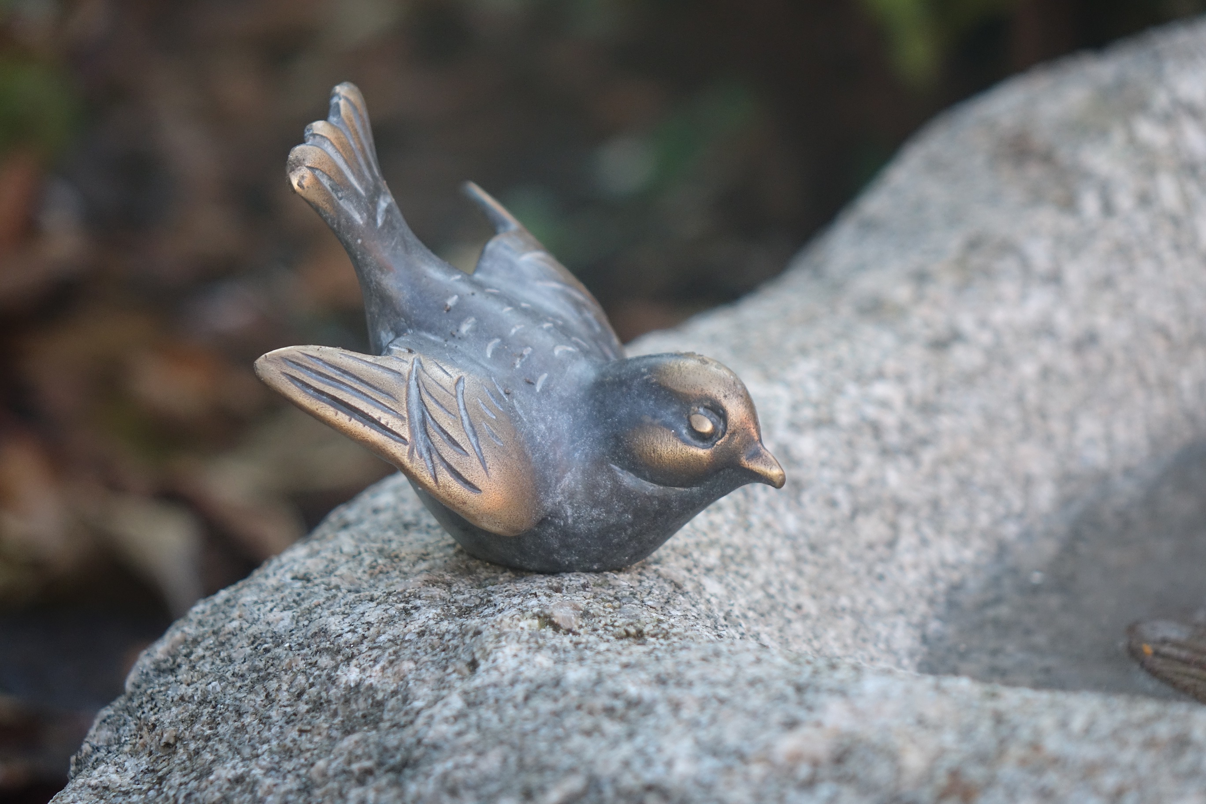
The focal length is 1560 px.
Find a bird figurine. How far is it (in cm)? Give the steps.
Location: (509, 383)
Opposite edges: (288, 174), (686, 521)
Size in the image = √((686 - 288)² + (521 - 174)²) = 528 px
Physical size ≈ 9.5 cm
Depth = focal length · physical size / size in the image = 1560 · 9.5 / 528 = 28.1 cm
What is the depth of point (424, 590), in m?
0.292
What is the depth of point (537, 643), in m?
0.266
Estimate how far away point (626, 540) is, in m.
0.286
